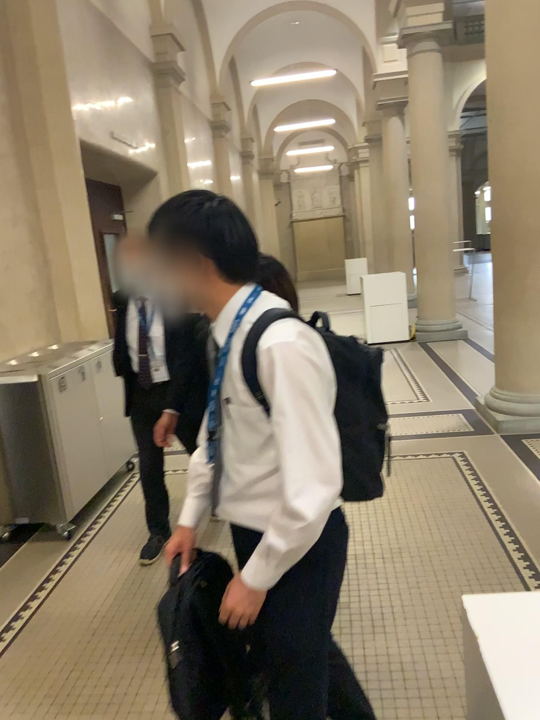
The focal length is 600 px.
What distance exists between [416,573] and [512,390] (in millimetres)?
2327

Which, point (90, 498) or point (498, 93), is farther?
point (498, 93)

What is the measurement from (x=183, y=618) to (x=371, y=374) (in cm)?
75

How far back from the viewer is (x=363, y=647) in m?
2.33

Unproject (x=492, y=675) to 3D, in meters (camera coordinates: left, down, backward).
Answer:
(-0.29, 0.41, -0.77)

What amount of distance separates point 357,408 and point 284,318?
0.95ft

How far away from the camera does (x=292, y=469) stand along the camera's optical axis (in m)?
1.18

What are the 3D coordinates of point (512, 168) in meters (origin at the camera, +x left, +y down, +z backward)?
(-1.73, -1.30, -4.26)

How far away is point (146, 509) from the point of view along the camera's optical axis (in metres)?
3.34

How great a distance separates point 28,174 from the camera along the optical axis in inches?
176

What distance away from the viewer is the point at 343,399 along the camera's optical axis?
1.37 meters

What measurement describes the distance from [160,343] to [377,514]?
5.07 ft

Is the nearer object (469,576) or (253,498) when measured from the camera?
(253,498)

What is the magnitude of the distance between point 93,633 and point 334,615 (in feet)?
3.42

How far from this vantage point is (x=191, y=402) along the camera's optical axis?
3.18 metres

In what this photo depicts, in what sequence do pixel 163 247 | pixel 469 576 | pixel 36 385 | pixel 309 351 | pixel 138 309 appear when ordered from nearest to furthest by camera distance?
pixel 309 351
pixel 163 247
pixel 469 576
pixel 138 309
pixel 36 385

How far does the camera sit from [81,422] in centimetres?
373

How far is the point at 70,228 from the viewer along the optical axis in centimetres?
474

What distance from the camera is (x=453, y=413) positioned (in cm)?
492

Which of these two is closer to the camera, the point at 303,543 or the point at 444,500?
the point at 303,543

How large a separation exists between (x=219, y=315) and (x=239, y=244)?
170 millimetres

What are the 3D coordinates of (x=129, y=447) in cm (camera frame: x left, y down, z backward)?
(102, 69, -437)

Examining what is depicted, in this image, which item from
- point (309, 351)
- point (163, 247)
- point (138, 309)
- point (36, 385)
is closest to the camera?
point (309, 351)
